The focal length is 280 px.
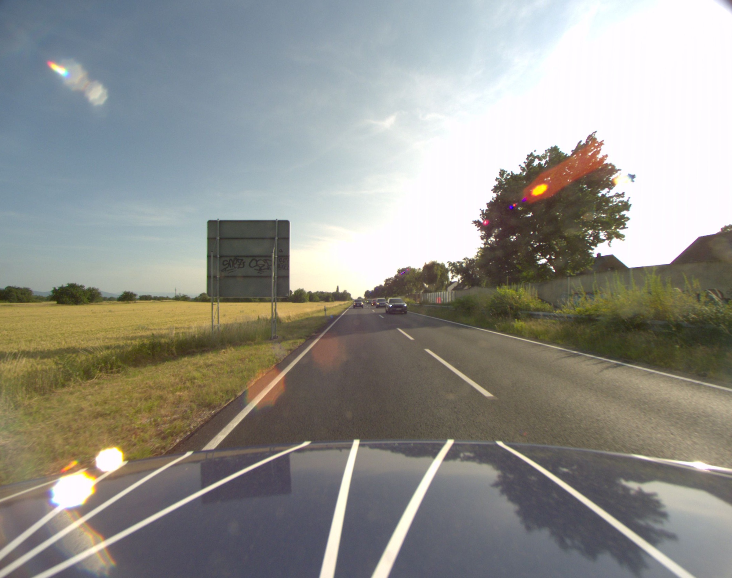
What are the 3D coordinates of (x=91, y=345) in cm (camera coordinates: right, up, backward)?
(-1054, -218, -1020)

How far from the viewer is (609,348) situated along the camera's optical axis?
7613 millimetres

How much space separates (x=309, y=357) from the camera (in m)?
8.04

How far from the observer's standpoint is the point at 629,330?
8487 mm

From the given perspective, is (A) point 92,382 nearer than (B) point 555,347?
Yes

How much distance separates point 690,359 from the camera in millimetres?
6176

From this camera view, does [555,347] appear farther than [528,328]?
No

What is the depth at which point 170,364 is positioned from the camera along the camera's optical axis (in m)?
8.89

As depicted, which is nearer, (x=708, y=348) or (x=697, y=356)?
(x=697, y=356)

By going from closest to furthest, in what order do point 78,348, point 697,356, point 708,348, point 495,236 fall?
point 697,356 < point 708,348 < point 78,348 < point 495,236

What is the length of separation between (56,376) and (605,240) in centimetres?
4281

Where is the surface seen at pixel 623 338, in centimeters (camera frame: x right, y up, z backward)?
(768, -151, -853)

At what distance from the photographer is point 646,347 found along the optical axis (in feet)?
23.4

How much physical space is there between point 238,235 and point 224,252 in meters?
0.94

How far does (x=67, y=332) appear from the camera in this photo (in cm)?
1549

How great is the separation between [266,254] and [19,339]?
1326 cm

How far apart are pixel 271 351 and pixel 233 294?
3799 millimetres

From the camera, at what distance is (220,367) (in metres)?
7.08

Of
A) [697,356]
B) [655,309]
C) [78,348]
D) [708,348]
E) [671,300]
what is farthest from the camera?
[78,348]

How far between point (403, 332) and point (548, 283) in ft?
82.0

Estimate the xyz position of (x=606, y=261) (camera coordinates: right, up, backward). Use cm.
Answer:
(4368, 484, -5240)

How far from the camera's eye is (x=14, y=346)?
10.6 m

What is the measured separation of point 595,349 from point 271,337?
11428 millimetres
